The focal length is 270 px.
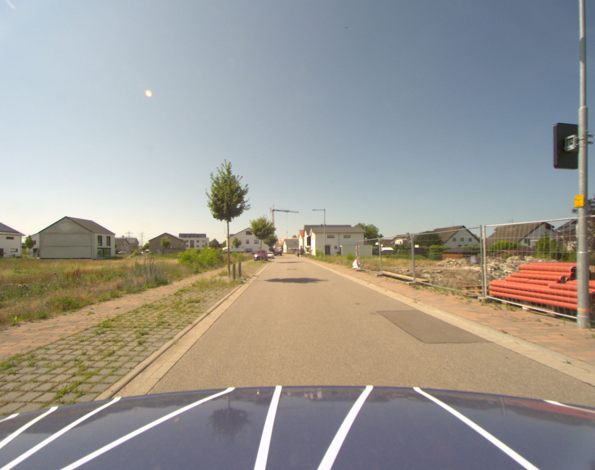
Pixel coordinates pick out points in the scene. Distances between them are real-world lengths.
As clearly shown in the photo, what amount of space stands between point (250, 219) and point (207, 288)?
77.6ft

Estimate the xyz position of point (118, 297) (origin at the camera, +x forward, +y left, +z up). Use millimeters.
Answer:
(8401, 5966, -2055)

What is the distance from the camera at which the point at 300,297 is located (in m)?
9.17

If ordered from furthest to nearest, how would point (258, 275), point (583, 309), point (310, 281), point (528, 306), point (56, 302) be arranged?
point (258, 275)
point (310, 281)
point (56, 302)
point (528, 306)
point (583, 309)

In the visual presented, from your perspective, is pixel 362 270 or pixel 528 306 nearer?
pixel 528 306

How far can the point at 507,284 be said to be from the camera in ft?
21.7

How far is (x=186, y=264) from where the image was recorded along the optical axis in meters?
18.7

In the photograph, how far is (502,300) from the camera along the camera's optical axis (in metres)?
6.60

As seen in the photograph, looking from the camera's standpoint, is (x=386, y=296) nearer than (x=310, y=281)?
Yes

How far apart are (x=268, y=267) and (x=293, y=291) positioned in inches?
586

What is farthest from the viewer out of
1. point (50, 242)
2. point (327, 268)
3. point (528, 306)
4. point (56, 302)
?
point (50, 242)

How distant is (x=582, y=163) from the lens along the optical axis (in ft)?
16.4

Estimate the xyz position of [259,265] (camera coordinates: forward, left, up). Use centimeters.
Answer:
(2798, 412, -317)

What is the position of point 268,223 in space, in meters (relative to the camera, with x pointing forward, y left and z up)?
(34.47, 3.94, 1.45)

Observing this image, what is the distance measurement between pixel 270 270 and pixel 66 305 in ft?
52.9

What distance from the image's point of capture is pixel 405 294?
9.39 meters

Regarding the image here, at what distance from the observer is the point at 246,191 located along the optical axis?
1383 cm

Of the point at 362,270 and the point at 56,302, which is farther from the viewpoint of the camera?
the point at 362,270

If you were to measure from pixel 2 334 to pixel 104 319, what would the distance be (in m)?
1.72

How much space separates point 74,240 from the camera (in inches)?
2225

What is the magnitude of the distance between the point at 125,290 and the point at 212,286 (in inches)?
138

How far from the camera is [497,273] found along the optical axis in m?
22.6

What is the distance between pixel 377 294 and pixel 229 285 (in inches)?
254
